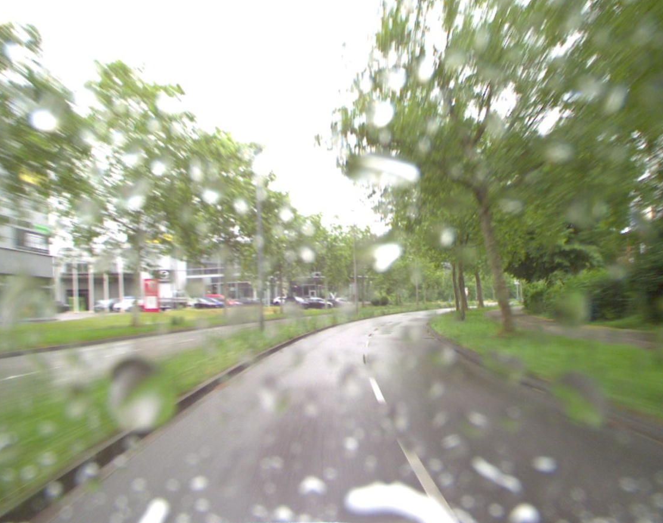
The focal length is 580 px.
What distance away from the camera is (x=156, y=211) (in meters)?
34.0

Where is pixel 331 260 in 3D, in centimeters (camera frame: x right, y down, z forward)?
(-30, -4, 7457)

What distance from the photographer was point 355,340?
2505 cm

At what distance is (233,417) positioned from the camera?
7770mm

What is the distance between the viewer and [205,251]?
147ft

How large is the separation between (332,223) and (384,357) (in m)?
61.1

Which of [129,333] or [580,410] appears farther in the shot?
[129,333]

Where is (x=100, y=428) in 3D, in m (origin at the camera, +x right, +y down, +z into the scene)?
(-2.47, 1.75, 5.88)

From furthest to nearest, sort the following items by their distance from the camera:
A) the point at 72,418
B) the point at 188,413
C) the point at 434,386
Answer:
the point at 434,386 > the point at 188,413 > the point at 72,418

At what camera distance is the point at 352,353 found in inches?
724

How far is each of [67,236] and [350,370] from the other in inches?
1017

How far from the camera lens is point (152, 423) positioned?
6.95 m

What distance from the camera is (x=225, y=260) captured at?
46.7 meters

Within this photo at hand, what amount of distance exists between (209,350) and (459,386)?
6.54m

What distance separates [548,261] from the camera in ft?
147

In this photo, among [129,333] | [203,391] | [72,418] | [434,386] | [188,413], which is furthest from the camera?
[129,333]

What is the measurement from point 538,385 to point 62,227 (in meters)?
29.3

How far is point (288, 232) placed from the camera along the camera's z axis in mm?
58205

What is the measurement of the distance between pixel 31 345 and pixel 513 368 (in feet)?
50.6

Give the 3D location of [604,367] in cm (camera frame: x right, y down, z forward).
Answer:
(538, 210, 1173)

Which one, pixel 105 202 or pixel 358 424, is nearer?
pixel 358 424

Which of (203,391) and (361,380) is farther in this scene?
(361,380)

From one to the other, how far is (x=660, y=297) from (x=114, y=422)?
23877mm
